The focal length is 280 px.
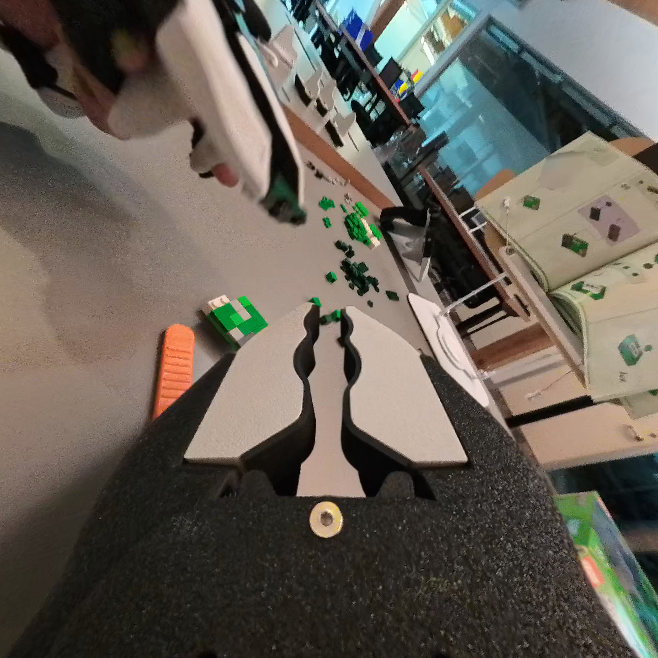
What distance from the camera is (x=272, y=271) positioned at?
258 mm

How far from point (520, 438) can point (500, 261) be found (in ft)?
11.477

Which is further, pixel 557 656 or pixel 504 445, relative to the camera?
pixel 504 445

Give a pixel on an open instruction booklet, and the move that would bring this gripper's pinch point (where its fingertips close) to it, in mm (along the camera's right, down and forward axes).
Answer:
(587,249), offset (355, -100, 236)

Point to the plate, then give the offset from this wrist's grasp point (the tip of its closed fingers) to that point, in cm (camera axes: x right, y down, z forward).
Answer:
[284, 206], offset (-2.1, -4.7, -1.6)

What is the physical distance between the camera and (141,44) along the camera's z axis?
3.76 inches

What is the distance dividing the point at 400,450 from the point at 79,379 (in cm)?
13.9

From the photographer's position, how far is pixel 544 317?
16.04 inches

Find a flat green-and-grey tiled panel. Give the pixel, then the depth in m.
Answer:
(236, 320), 0.179 m

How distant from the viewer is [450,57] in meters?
4.474

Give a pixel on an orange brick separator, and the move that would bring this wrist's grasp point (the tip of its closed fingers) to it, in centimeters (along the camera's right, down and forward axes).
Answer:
(174, 366), offset (-8.3, 3.0, 0.4)

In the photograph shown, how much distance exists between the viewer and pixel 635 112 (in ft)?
9.564

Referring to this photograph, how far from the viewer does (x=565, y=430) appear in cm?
294.6

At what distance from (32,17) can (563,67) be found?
541.5 cm

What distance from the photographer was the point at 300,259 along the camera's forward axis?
304 millimetres

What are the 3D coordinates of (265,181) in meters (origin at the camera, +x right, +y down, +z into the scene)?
(-0.025, -0.057, 0.108)

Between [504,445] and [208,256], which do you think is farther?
[208,256]

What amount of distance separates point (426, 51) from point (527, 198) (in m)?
6.733

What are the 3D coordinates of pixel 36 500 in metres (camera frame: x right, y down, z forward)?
(-0.103, 0.061, 0.097)

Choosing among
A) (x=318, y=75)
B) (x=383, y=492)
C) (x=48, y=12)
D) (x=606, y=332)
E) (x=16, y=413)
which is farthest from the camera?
(x=318, y=75)

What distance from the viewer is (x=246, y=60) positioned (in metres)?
0.130
